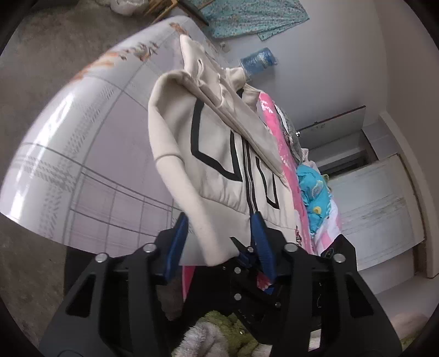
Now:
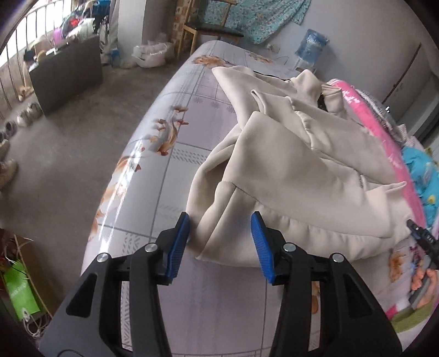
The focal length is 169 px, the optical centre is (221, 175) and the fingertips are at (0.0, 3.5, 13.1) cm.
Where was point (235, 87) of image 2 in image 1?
[190, 52]
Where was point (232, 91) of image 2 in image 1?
[187, 52]
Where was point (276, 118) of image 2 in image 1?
[205, 80]
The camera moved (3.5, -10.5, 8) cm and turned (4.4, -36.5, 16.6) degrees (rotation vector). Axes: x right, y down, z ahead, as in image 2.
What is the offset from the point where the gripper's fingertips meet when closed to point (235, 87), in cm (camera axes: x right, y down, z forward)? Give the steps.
Same point in image 1: (190, 52)
Lens distortion: too large to triangulate
Depth by eye ≈ 22.0 cm
Right of the camera ≈ 2.1 cm
Down from the camera ≈ -12.7 cm
Offset = (right, down, depth) - fingertips = (2.1, -12.7, 22.0) - (0.0, 3.5, 13.1) = (2.1, -16.2, 8.9) cm
Would closing now pinch that exact spot? no
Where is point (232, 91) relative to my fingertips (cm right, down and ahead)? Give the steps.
Same point in image 1: (187, 52)
Lens distortion: too large to triangulate
Depth by eye ≈ 21.6 cm
Right of the camera ≈ 1.6 cm
Down from the camera ≈ -11.8 cm
Offset = (right, down, depth) - fingertips = (1.6, -11.8, 21.6) - (0.0, 3.5, 13.1) = (1.6, -15.3, 8.5) cm
Would closing now pinch that exact spot? no
